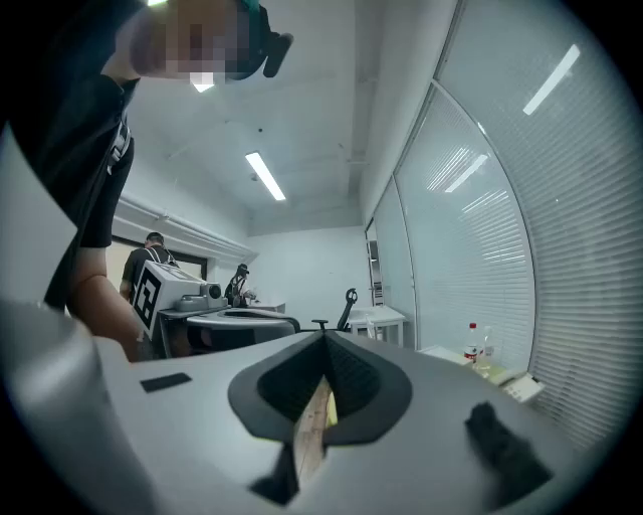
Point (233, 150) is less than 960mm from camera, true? No
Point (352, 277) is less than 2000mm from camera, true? No
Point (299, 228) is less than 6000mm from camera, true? Yes
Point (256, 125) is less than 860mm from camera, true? No
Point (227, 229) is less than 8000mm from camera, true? Yes
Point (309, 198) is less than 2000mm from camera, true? No
